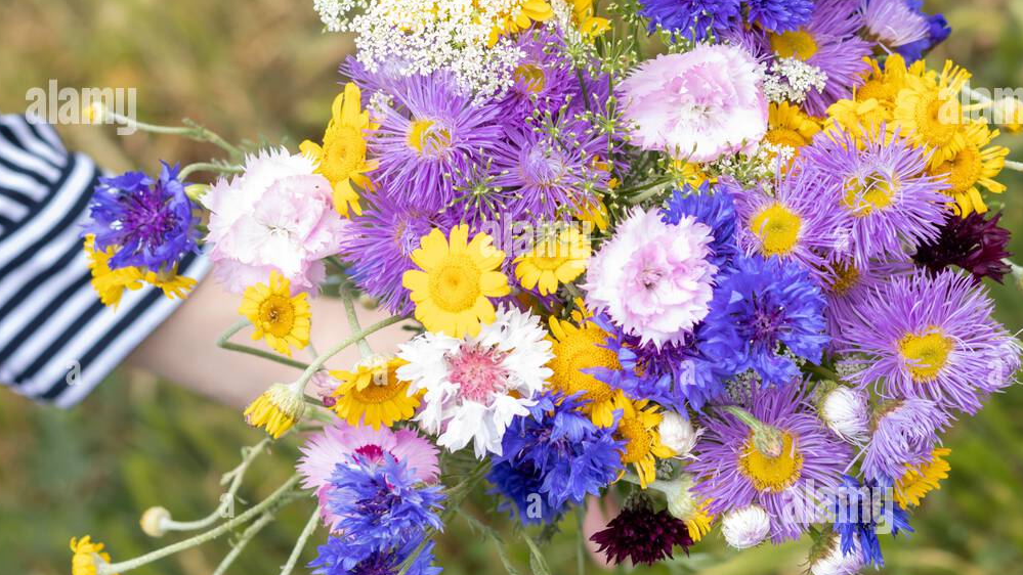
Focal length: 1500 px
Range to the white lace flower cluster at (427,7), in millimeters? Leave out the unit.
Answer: 404
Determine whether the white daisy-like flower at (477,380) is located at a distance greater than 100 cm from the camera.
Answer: Nope
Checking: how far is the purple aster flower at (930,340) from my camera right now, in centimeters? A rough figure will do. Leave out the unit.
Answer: 41
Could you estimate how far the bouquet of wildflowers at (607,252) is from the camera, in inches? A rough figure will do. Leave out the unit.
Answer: 16
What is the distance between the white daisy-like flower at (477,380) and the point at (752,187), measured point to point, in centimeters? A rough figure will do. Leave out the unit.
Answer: 9
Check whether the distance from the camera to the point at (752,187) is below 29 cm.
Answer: Nope
